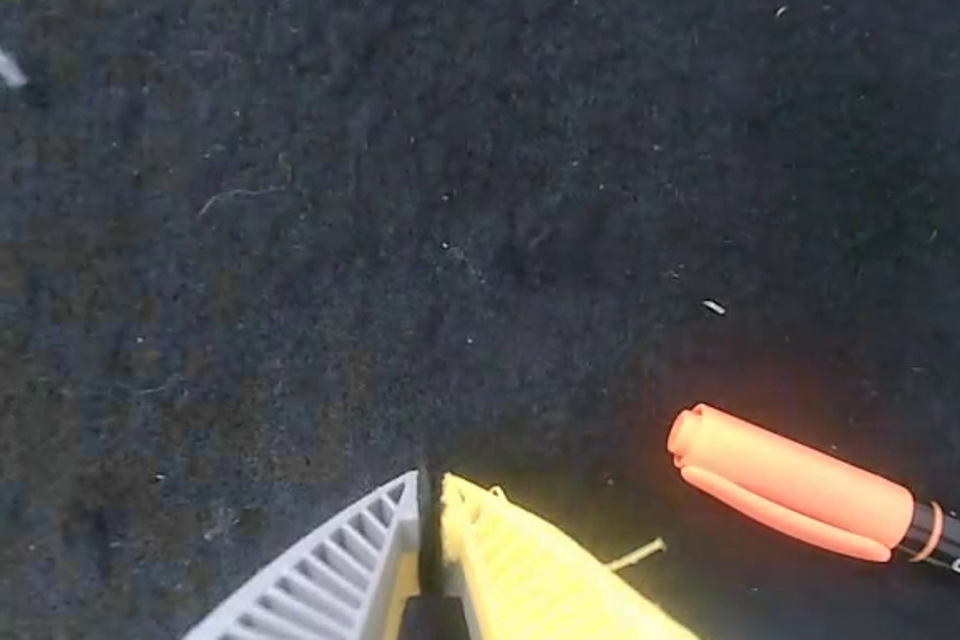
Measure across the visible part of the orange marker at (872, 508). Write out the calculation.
True size ≈ 1.4 cm
Endpoints: (853, 556), (884, 479)
Size in the image = sqrt((884 - 853)^2 + (556 - 479)^2) = 83 px
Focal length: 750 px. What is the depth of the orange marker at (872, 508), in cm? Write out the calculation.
Distance = focal length * true size / size in the image = 750 * 1.4 / 83 = 12.7 cm
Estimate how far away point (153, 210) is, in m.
0.139
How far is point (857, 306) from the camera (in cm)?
13.8
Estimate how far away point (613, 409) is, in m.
0.137
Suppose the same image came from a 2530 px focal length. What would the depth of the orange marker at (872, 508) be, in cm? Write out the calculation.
Distance = focal length * true size / size in the image = 2530 * 1.4 / 83 = 42.7 cm
